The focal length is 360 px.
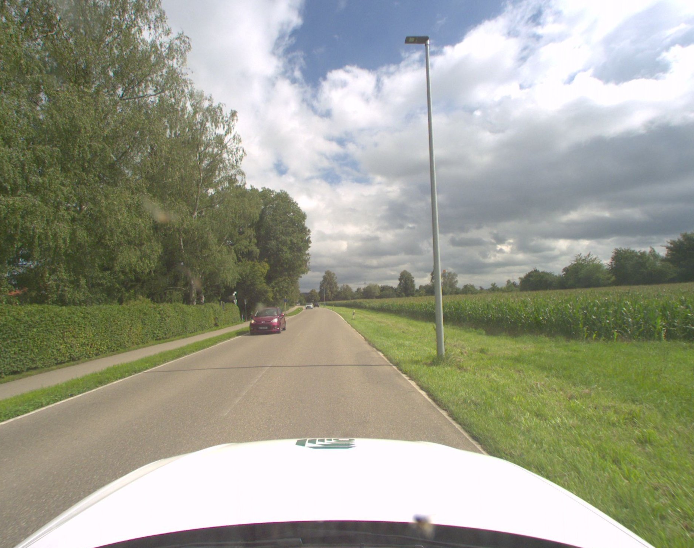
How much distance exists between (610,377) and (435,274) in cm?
390

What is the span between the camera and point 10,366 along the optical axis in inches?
425

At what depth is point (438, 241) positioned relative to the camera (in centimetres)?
913

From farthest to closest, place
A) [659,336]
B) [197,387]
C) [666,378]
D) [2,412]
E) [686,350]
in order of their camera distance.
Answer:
1. [659,336]
2. [686,350]
3. [666,378]
4. [197,387]
5. [2,412]

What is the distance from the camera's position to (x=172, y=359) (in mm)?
10610

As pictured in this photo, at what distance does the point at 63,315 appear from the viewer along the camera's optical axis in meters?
13.3

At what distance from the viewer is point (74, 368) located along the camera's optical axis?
41.5 feet

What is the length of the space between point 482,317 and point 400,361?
1435cm

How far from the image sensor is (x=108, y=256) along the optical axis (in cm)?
1927

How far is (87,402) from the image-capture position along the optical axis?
580cm

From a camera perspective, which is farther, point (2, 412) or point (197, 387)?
point (197, 387)

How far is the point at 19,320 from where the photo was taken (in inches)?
446

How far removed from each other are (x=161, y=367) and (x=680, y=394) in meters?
10.6

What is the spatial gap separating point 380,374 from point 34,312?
1288cm

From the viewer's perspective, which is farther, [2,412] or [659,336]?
[659,336]

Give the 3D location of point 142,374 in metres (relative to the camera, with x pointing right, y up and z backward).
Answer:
(-4.99, -2.41, -8.27)

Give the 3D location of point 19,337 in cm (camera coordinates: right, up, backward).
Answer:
(-1103, -208, -1117)

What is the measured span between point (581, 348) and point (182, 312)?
23362 millimetres

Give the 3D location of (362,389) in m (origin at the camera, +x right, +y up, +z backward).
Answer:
(0.26, -2.01, -6.27)

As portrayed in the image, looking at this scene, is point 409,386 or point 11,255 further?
point 11,255

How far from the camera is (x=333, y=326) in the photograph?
24.2 m

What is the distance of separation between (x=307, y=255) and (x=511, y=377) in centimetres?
5463

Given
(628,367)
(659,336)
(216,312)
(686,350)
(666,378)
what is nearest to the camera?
(666,378)
